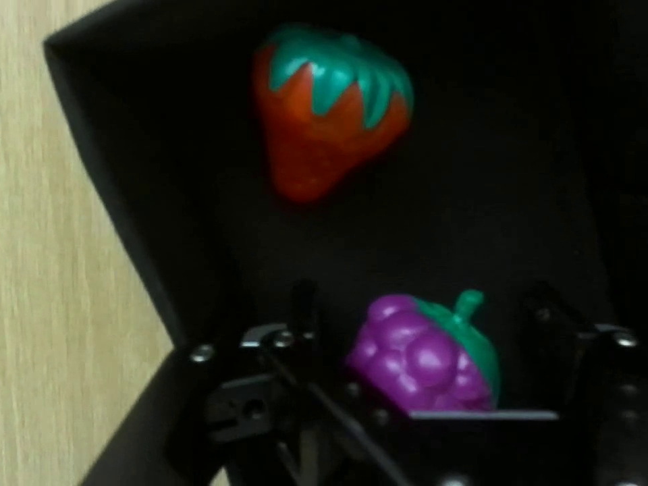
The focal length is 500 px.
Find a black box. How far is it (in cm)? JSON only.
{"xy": [138, 182], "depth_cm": 12.4}
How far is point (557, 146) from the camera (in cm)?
16.2
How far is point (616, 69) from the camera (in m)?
0.130
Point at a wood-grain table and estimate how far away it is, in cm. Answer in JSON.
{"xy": [3, 270], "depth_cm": 18.0}
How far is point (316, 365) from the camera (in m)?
0.105
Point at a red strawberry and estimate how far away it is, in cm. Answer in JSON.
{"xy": [327, 121], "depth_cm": 11.8}
